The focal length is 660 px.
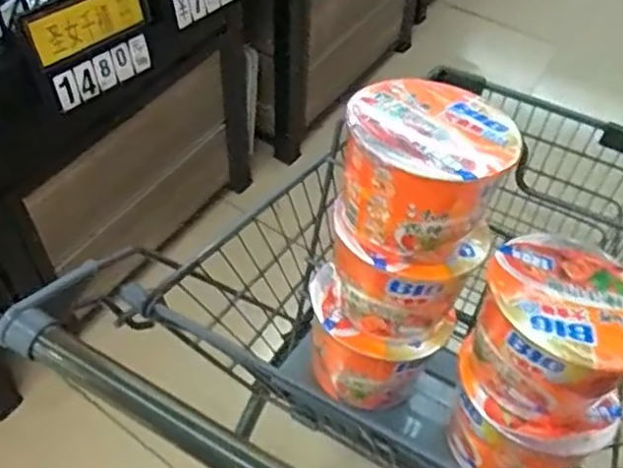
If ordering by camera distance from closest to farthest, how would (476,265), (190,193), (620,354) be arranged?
(620,354) → (476,265) → (190,193)

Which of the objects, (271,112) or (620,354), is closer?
(620,354)

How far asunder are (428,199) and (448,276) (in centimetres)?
9.1

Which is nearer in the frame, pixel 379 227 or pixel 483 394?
pixel 379 227

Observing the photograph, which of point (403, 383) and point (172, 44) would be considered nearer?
point (403, 383)

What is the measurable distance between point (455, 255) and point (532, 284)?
0.068 m

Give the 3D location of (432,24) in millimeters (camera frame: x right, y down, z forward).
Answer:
(435, -762, 2342)

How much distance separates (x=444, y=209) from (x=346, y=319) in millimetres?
182

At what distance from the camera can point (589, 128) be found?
1.054m

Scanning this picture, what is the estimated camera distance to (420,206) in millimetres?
526

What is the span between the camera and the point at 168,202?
146.3 centimetres

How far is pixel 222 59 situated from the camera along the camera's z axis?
144.0cm

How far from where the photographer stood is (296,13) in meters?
1.494

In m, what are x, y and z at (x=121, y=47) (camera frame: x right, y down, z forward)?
(-0.298, -0.293, 0.996)

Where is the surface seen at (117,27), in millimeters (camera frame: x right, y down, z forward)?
(-300, -321, 980)

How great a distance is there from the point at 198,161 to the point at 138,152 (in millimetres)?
156

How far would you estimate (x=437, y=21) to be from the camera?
93.31 inches

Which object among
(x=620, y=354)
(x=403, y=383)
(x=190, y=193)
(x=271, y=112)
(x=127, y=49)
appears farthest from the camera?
(x=271, y=112)

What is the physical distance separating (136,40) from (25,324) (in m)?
0.661

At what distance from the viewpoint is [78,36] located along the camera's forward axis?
94.0 centimetres

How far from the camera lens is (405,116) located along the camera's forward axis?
0.567 meters

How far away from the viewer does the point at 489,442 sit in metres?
0.645

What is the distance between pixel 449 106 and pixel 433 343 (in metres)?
0.235
